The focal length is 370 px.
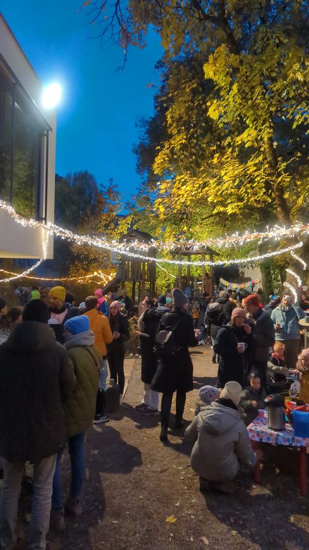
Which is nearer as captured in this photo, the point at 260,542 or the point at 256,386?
the point at 260,542

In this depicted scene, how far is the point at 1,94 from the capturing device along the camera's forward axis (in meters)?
6.12

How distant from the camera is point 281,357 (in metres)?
6.33

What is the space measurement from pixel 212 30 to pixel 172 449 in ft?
34.9

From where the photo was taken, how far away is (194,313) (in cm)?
1455

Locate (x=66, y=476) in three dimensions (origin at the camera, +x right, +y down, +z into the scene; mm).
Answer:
(-934, 2130, 3904)

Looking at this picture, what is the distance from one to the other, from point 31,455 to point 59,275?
94.4ft

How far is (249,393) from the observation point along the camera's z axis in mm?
5082

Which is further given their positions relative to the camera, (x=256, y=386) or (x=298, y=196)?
(x=298, y=196)

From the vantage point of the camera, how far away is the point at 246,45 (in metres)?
14.9

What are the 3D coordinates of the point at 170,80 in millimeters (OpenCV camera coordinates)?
(528, -6256, 11867)

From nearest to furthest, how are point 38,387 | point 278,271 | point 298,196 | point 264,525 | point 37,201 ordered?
1. point 38,387
2. point 264,525
3. point 37,201
4. point 298,196
5. point 278,271

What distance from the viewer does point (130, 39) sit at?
5.44 m

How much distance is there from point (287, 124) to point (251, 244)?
26.1ft

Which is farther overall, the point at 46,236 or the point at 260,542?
the point at 46,236

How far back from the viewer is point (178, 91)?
11789 millimetres

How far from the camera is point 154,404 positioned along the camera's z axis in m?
5.89

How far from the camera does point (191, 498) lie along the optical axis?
3.55m

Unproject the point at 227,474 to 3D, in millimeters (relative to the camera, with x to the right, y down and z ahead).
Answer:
(701, 1904, 3521)

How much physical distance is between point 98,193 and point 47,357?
29068mm

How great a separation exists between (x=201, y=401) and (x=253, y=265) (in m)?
23.2

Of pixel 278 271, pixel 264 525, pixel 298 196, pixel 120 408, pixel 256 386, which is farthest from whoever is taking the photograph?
pixel 278 271

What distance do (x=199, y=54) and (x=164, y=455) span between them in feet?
39.6
